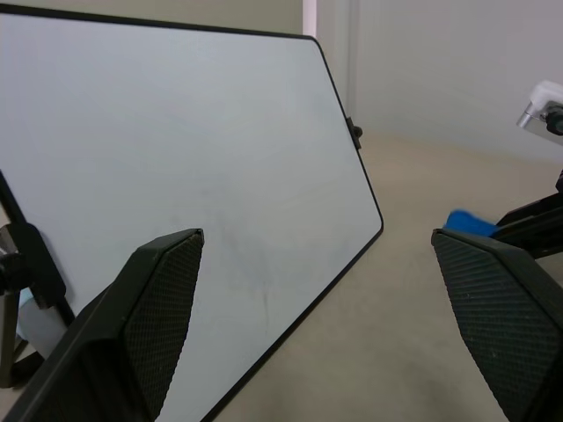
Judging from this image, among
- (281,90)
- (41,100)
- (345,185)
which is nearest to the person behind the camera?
(41,100)

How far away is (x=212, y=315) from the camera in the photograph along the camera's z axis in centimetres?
18.3

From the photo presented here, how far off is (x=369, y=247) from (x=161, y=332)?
27.7 cm

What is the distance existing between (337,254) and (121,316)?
0.771 feet

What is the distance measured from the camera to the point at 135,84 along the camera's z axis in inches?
6.89

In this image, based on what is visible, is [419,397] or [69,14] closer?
[69,14]

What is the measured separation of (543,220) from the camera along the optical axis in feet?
0.74

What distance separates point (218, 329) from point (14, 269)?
0.10m

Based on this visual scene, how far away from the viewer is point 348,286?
274 millimetres

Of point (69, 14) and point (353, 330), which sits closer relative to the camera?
point (69, 14)

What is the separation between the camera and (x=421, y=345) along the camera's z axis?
213mm

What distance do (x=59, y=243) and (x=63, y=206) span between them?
0.01 m

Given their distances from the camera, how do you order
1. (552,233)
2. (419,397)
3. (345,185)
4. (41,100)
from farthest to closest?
(345,185)
(552,233)
(419,397)
(41,100)

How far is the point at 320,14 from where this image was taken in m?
0.86

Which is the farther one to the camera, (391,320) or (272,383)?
(391,320)

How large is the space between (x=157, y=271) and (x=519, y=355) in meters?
0.07

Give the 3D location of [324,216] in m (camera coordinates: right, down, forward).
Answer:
(0.034, 0.003, 0.279)

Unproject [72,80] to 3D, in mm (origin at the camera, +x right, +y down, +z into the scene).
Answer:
(-93, -59, 152)

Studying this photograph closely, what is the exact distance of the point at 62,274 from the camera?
0.14 m

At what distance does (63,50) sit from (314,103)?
0.649 ft

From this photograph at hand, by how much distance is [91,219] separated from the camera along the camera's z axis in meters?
0.15

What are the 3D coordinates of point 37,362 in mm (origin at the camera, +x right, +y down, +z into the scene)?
(-145, 90, 204)

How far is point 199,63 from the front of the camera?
21.1cm
